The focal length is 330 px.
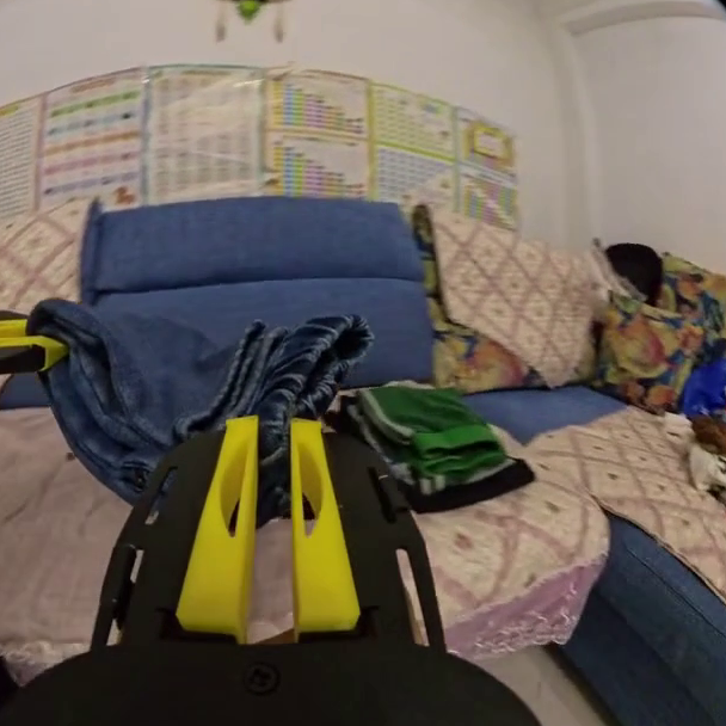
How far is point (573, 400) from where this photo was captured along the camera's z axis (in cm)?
204.0

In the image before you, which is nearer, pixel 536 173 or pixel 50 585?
pixel 50 585

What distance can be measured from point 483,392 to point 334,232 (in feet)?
4.08

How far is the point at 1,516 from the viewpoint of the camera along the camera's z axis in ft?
1.55

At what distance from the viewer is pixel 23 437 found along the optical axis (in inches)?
32.14

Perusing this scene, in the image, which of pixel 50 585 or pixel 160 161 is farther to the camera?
pixel 160 161

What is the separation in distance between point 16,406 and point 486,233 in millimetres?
2845

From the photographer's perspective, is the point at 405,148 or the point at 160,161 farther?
the point at 405,148

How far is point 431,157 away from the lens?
2.31 m

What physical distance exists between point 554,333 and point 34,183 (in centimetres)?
366.5

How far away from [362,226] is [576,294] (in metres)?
1.68

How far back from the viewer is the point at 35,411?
100.5cm

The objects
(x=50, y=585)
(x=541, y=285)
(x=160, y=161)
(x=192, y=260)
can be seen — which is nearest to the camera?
(x=50, y=585)

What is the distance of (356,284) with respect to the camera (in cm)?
178.6

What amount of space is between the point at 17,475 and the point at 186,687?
48.87 inches

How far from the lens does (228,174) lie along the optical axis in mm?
1902

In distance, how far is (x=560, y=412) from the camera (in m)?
1.84

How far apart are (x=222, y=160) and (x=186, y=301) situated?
3.782ft

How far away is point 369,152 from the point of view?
7.119ft

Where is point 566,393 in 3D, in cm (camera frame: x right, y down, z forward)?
(142.0, 15.3, 214.0)

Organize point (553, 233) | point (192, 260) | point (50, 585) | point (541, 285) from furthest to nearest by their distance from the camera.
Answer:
1. point (553, 233)
2. point (541, 285)
3. point (192, 260)
4. point (50, 585)

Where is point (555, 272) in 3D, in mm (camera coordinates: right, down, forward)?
(1409, -680, 2256)

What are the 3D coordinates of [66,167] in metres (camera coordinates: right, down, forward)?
(-1.776, -1.401, 1.420)
